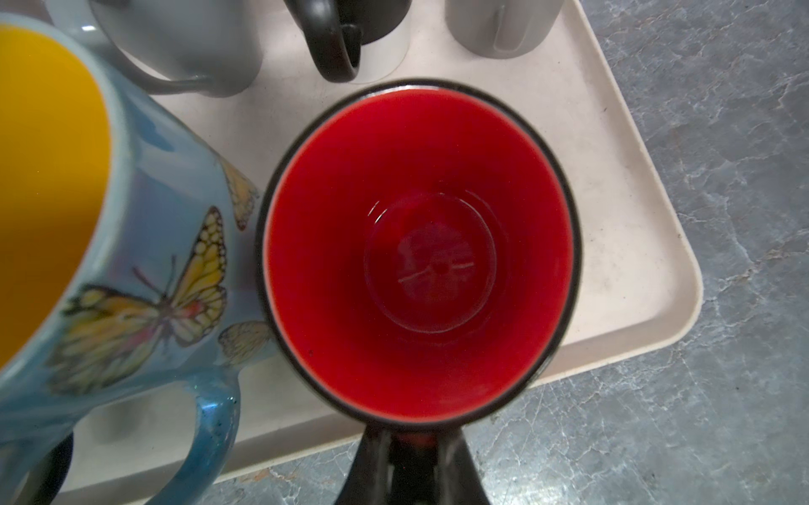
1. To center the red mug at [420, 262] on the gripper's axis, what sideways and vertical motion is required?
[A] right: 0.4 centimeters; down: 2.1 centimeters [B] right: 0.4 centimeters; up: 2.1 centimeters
B
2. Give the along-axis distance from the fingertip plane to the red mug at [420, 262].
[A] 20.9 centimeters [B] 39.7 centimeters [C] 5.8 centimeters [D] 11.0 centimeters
C
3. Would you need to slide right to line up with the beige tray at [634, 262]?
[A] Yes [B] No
A
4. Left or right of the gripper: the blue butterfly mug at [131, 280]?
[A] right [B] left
B
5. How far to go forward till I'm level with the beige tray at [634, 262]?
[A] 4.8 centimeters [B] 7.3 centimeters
B
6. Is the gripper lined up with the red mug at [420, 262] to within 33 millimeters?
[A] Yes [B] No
A
